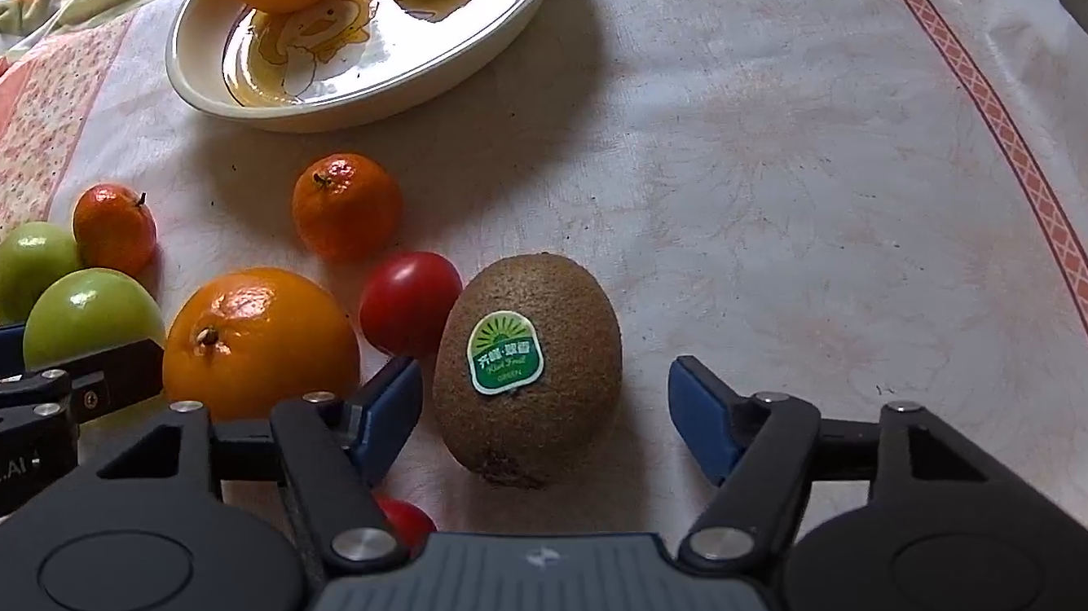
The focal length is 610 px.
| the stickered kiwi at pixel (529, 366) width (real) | 45 mm |
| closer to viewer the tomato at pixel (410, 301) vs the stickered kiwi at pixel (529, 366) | The stickered kiwi |
